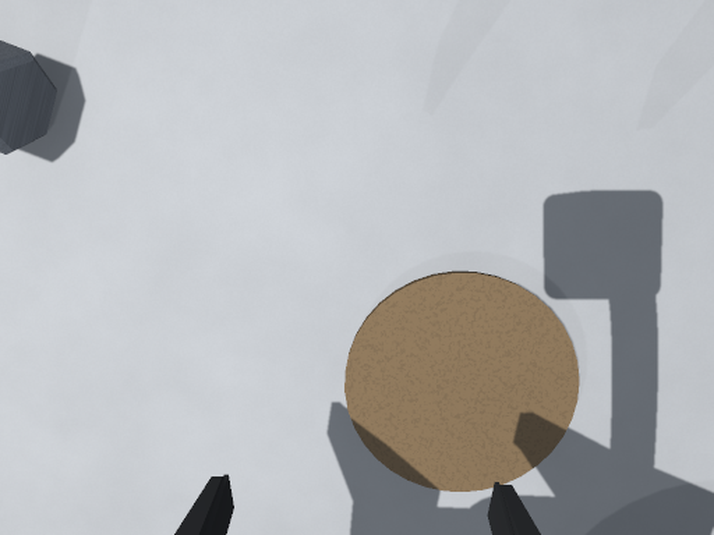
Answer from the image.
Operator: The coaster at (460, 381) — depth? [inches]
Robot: 6.9 inches
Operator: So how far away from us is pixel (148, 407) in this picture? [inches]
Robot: 7.4 inches
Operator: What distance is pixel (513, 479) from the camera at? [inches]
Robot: 7.3 inches
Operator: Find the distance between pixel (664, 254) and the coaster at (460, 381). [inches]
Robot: 3.5 inches
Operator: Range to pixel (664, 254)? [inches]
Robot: 6.6 inches
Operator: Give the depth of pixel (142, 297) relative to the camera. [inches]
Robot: 7.1 inches
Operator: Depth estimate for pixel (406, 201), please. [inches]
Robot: 6.7 inches
